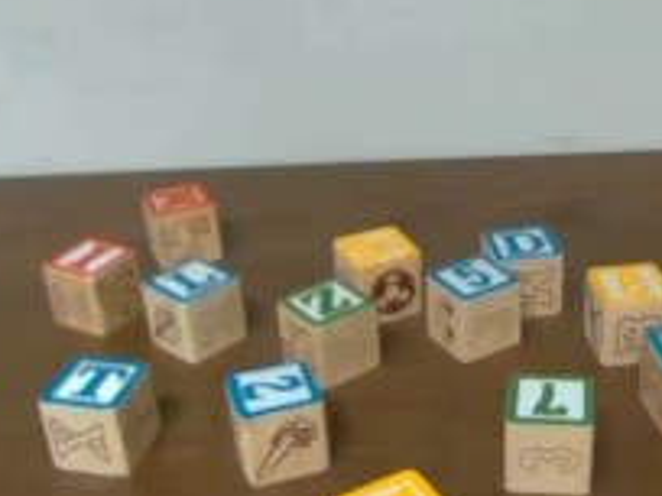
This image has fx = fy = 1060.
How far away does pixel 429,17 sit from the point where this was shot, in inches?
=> 23.2 inches
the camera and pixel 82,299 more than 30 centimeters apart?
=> yes
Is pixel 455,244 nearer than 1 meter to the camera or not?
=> yes
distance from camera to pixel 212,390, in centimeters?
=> 42.8 centimeters
